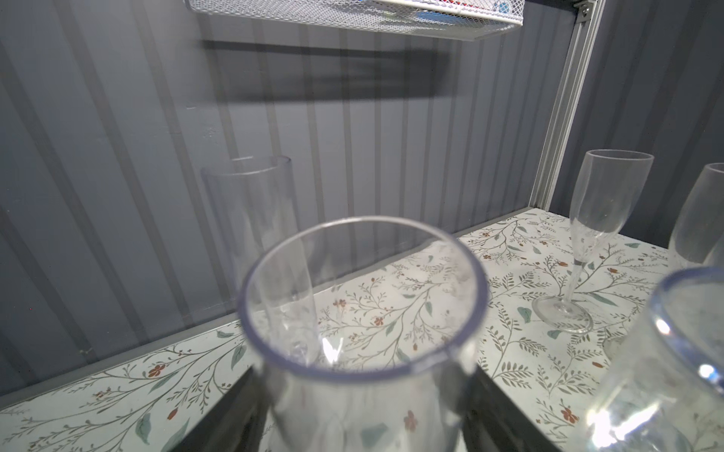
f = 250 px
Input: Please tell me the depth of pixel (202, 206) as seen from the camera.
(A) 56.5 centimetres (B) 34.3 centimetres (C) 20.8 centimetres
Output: (B) 34.3 centimetres
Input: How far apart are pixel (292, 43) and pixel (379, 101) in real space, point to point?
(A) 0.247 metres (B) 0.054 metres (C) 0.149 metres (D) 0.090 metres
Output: (C) 0.149 metres
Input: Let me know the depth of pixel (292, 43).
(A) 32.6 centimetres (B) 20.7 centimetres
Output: (A) 32.6 centimetres
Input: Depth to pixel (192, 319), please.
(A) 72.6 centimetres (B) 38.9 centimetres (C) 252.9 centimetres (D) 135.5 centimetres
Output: (B) 38.9 centimetres
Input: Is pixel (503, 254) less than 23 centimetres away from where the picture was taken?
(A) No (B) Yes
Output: (A) No
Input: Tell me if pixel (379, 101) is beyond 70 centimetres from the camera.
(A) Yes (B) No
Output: (B) No
